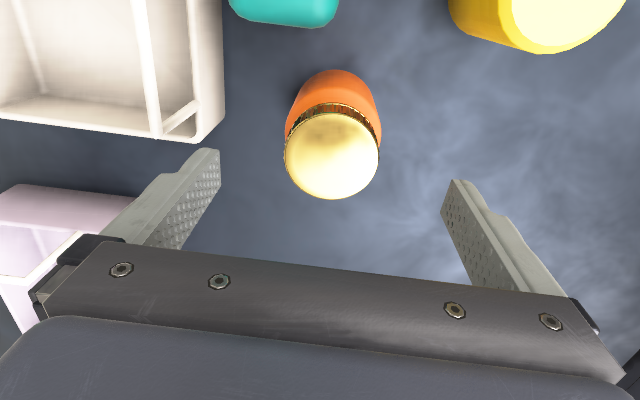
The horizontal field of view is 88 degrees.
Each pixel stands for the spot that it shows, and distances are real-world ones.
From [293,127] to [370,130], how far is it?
0.038m

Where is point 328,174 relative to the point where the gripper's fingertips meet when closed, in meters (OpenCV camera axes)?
(-0.002, -0.005, 0.012)

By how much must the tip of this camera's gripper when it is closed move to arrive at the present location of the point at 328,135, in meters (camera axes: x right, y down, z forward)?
(-0.002, -0.023, 0.001)

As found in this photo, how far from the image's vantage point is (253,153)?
0.270 m

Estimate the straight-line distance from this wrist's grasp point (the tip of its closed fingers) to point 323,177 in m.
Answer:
0.014

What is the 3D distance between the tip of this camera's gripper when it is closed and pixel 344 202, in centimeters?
12.7

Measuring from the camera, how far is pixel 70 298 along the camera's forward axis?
0.207ft

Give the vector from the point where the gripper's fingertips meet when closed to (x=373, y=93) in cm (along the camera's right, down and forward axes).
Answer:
(3.2, -6.8, 7.7)

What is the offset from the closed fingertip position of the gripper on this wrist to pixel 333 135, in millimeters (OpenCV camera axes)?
(0, -23, 0)

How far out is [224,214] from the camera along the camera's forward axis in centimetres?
30.3

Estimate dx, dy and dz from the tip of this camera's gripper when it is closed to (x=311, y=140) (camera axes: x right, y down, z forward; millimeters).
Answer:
(-11, -21, 2)

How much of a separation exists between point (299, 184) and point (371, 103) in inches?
2.51

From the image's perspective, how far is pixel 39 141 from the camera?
275 mm

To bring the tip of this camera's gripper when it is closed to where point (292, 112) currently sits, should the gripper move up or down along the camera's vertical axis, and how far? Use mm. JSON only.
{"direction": "up", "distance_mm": 41}

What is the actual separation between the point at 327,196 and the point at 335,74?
0.085 meters

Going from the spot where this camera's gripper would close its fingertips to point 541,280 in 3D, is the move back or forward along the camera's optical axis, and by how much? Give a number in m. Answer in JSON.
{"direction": "back", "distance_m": 0.062}

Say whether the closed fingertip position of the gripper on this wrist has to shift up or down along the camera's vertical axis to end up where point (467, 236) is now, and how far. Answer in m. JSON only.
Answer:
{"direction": "down", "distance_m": 0.024}

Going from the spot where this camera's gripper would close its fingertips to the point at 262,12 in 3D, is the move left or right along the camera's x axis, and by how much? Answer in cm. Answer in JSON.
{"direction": "left", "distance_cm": 3.4}

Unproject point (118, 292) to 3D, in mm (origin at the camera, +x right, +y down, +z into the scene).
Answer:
(-40, 18, 65)

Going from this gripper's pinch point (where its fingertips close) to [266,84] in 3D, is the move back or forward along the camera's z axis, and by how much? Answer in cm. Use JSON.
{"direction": "forward", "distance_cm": 7.8}
